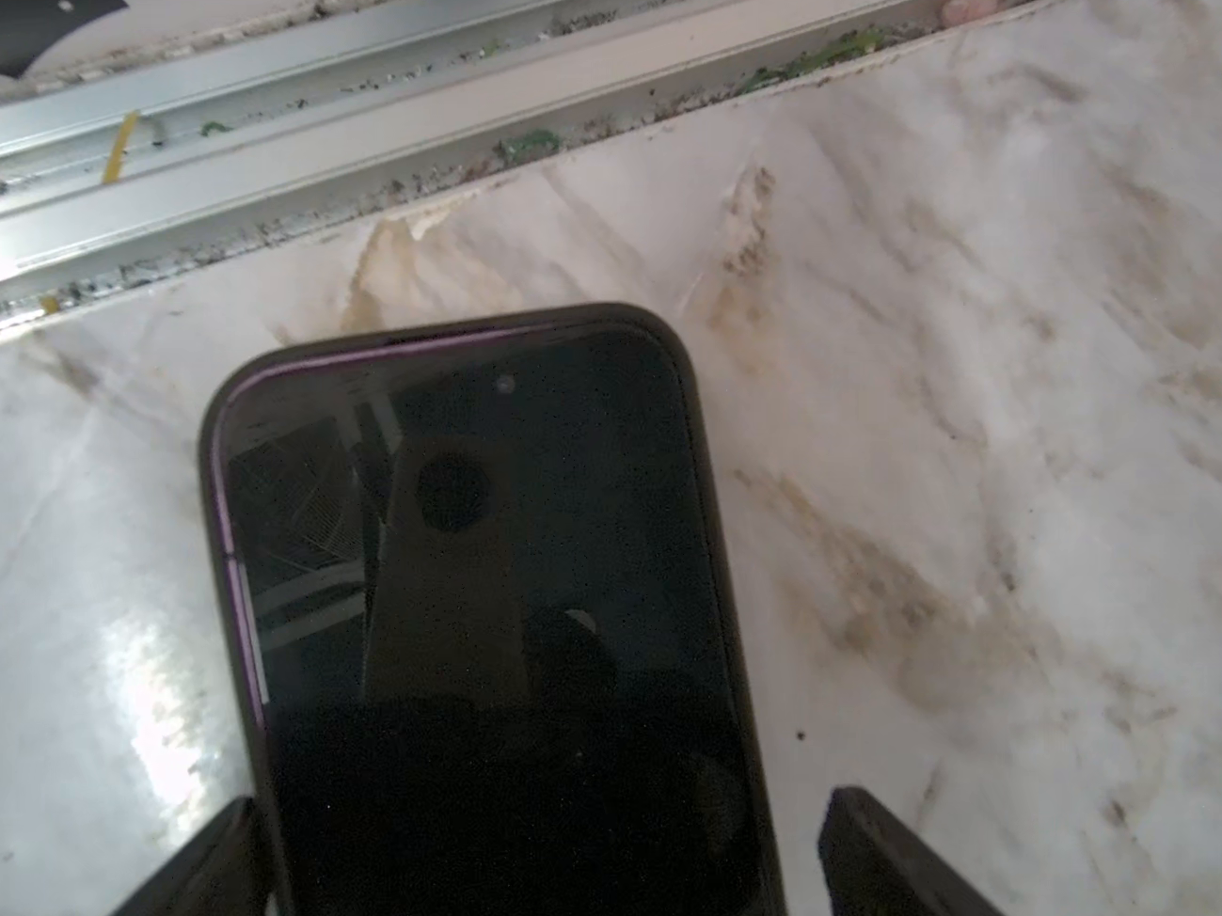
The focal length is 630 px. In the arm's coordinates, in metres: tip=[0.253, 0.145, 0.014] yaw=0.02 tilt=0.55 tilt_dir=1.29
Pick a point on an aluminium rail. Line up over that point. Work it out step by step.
Aluminium rail: at (240, 107)
Going straight down, the gripper lands at: (535, 833)
Error right in the image ≈ -0.059 m
Error up in the image ≈ 0.135 m
Image right, in the arm's axes = (cos(yaw), sin(yaw)) = (cos(0.02), sin(0.02)) = (1.000, 0.020)
Image up, in the arm's axes = (-sin(yaw), cos(yaw)) = (-0.020, 1.000)
Move = error right * image right + error up * image up = -0.059 * (1.000, 0.020) + 0.135 * (-0.020, 1.000) = (-0.062, 0.134) m
Target = tip + move = (0.253, 0.145) + (-0.062, 0.134) = (0.191, 0.279) m
Length of the move = sqrt((-0.062)^2 + 0.134^2) = 0.148 m
Lined up before moving (within 0.02 m)? 0.148 >= 0.02, so no
